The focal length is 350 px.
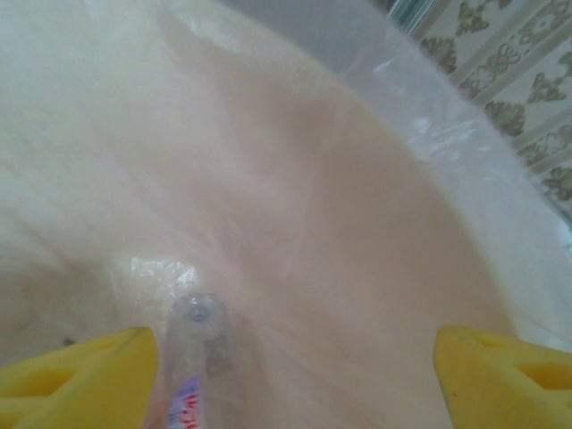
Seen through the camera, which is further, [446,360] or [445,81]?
[445,81]

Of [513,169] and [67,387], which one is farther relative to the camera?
[513,169]

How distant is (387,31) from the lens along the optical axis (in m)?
0.530

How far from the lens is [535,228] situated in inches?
20.12

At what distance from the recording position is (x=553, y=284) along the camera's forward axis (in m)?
0.485

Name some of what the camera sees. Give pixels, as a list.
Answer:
- clear bottle (193, 349)

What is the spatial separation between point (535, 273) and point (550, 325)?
0.227 feet

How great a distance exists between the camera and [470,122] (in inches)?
21.67

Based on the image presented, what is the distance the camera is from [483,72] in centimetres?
51.1

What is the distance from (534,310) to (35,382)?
1.814ft

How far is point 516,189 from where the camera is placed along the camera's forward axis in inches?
20.65

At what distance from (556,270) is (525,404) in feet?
1.825

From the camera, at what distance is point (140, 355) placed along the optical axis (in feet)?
0.278

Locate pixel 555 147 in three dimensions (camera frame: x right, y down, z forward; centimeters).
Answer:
(39.3, -9.9, 50.9)

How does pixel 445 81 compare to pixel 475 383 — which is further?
pixel 445 81

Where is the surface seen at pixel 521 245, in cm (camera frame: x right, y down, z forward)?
(33.2, 4.3, 49.3)

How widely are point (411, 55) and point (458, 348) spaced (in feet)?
1.866

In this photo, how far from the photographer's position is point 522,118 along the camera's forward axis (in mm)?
514
